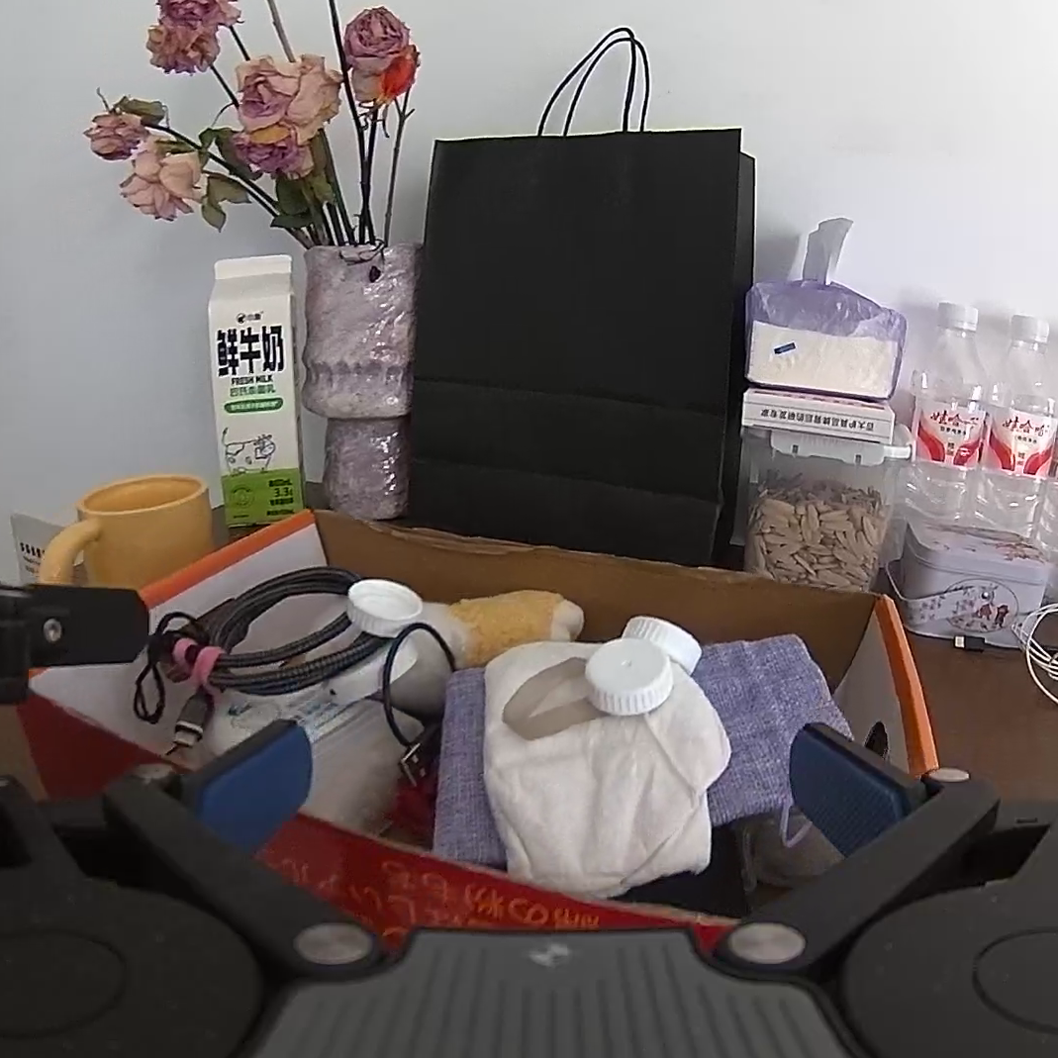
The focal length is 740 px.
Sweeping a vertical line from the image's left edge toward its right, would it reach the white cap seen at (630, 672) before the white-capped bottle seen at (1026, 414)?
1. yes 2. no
1.
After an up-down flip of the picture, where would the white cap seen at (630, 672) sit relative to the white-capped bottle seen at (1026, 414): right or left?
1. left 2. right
1.
